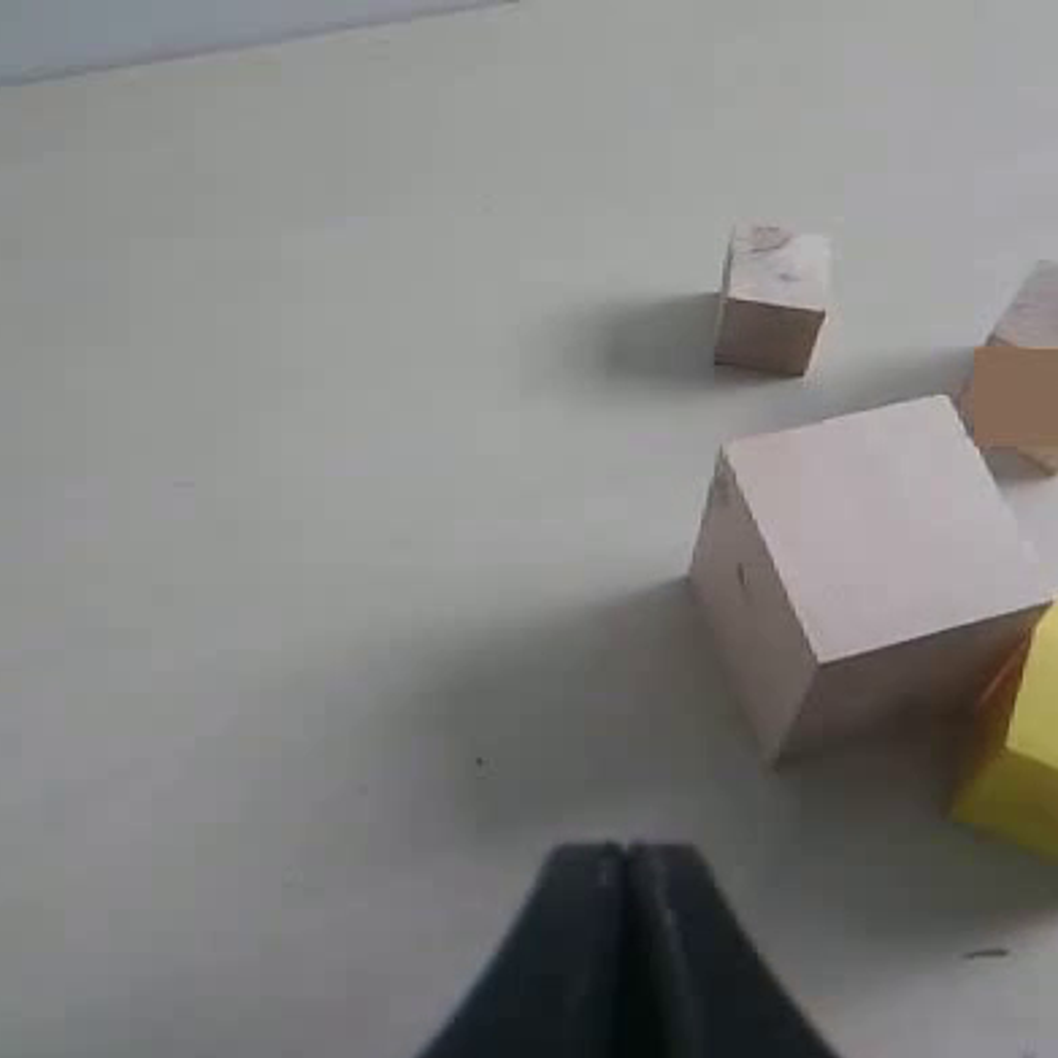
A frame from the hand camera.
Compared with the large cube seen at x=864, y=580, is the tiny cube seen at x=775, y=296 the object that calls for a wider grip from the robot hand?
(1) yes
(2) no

(2)

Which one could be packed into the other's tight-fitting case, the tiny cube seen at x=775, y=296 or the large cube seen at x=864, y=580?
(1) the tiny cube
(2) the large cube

(1)

